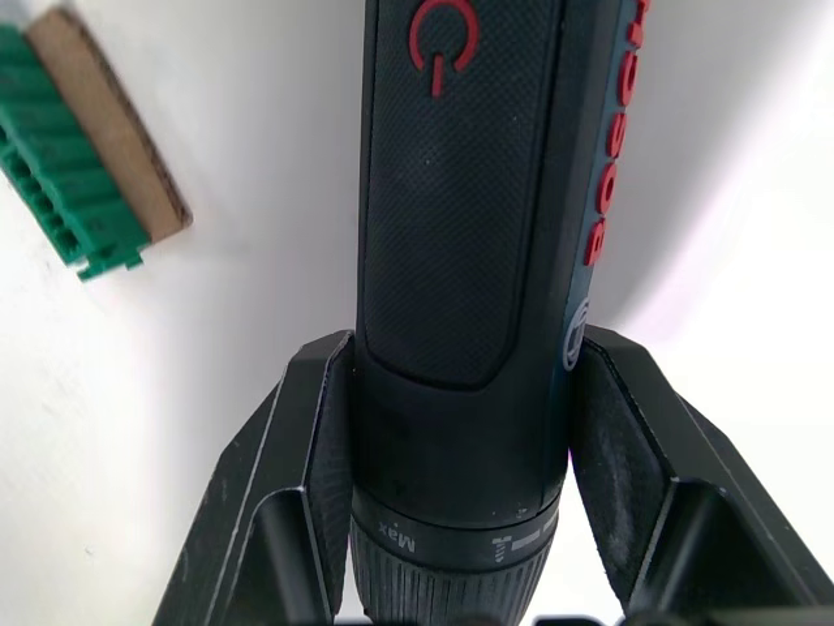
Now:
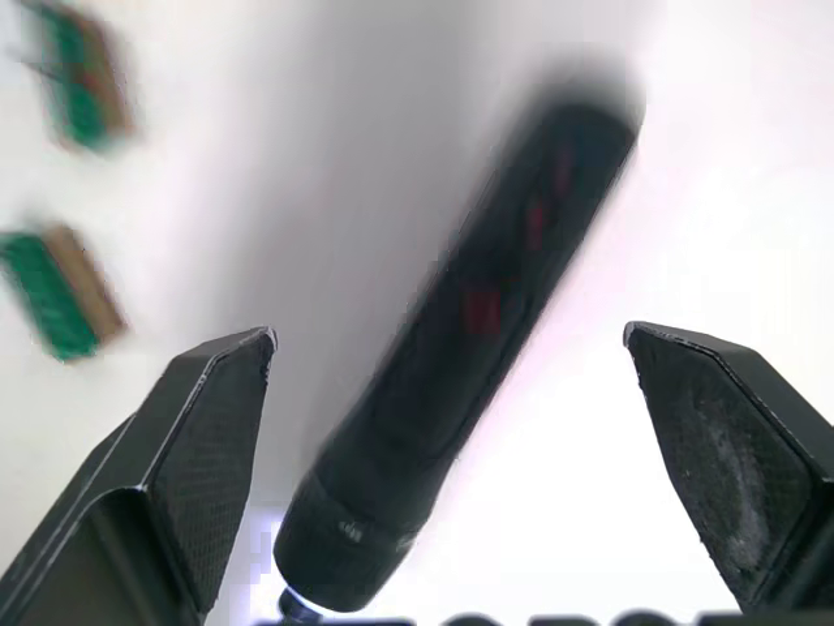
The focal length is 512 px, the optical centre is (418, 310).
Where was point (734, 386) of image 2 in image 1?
on the gripper
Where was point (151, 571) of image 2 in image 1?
on the gripper
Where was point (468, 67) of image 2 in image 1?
out of view
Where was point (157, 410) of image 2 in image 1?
on the gripper
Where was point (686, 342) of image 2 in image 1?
on the gripper
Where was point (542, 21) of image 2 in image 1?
out of view
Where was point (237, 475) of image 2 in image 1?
on the gripper
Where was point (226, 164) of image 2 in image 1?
out of view
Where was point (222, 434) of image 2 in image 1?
on the gripper
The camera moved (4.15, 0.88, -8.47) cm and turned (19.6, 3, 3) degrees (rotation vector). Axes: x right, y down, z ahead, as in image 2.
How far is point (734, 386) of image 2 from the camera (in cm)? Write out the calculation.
Match in image 1: it moves with the camera, so can't triangulate
Depth by eye ≈ 7.1 cm
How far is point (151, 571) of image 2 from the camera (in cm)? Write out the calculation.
Match in image 1: it moves with the camera, so can't triangulate
Depth by eye ≈ 6.2 cm
